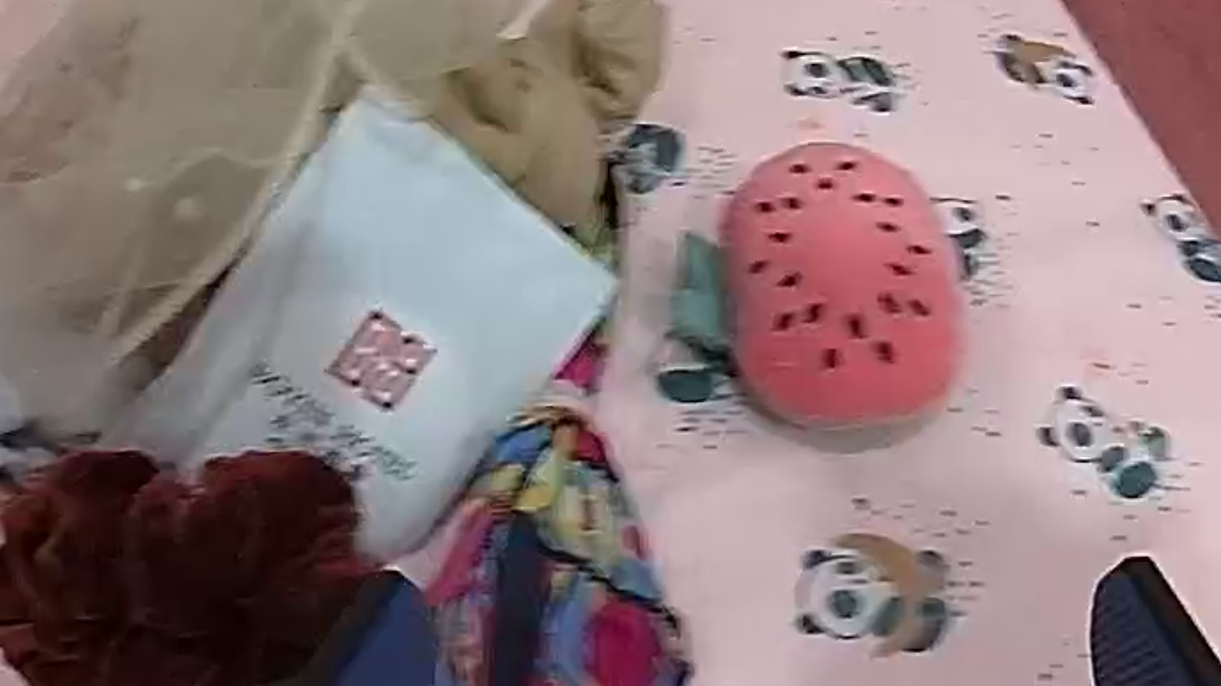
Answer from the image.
In a mirrored copy of this image, which would be further left, the watermelon toy or the maroon scrunchie?
1. the maroon scrunchie 2. the watermelon toy
=> 2.
If this were one lens of a stereo pair, which would show the smaller disparity between left and right images: the maroon scrunchie or the watermelon toy?
1. the watermelon toy 2. the maroon scrunchie
=> 1.
Setting something down next to the watermelon toy but not between the watermelon toy and the maroon scrunchie, which side of the watermelon toy should it go, right or left?
1. left 2. right
=> 2.
If a sonar at the camera pinged, whose echo would come back first, the maroon scrunchie or the watermelon toy?
1. the watermelon toy 2. the maroon scrunchie
=> 2.
To push the white paper packet at (x=399, y=335) off the nearer of the photo's left and right edges, which side of it do I poke, right or left?
1. right 2. left
=> 1.
Cropping in from just one edge, from which edge, bottom or top, would the maroon scrunchie survive longer than the watermelon toy?
1. bottom 2. top
=> 2.
